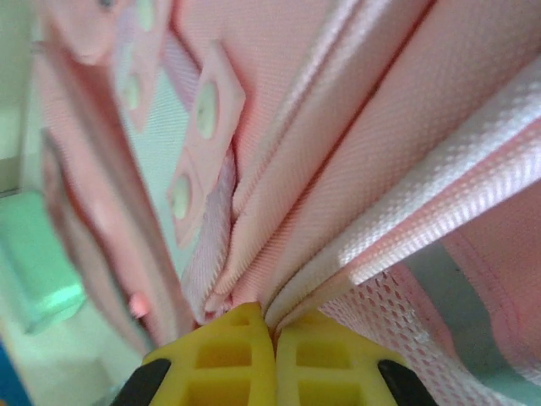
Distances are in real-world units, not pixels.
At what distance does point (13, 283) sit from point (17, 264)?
3.1 centimetres

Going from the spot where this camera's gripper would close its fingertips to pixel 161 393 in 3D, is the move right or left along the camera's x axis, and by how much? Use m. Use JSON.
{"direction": "left", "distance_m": 0.019}

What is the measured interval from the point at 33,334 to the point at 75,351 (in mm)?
120

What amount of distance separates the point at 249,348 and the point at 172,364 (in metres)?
0.016

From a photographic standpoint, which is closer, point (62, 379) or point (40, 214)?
point (40, 214)

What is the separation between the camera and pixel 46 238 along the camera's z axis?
0.566m

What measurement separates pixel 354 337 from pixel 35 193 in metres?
0.675

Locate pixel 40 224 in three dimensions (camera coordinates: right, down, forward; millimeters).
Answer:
(-394, 40, 570)

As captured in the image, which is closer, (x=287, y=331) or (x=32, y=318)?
(x=287, y=331)

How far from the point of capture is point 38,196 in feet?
1.924

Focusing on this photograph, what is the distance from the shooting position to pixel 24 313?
562mm

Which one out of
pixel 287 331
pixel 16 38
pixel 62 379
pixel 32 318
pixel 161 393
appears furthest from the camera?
pixel 62 379

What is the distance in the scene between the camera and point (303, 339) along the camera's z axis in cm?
7.2

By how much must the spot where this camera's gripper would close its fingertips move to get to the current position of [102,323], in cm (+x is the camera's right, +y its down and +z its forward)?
(-30.7, 19.1, 51.5)

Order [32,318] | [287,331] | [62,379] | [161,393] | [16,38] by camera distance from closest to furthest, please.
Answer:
1. [161,393]
2. [287,331]
3. [16,38]
4. [32,318]
5. [62,379]

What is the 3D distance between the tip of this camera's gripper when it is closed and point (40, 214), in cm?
62.7

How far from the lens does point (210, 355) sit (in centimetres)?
7.1

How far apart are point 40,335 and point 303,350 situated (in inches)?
33.92

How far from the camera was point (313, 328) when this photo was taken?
7.6 cm

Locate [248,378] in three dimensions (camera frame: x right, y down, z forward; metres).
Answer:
(-0.004, 0.031, 0.059)

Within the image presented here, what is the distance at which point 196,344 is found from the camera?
2.74 inches

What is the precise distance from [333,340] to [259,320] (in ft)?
0.061

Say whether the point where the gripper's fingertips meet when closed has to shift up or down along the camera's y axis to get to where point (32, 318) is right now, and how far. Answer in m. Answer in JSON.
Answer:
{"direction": "down", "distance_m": 0.157}

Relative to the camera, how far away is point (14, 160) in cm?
65.8

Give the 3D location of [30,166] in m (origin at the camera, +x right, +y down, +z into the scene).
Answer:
(-0.430, -0.064, 0.595)

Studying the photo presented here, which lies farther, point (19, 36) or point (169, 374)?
point (19, 36)

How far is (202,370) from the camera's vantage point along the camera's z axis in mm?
60
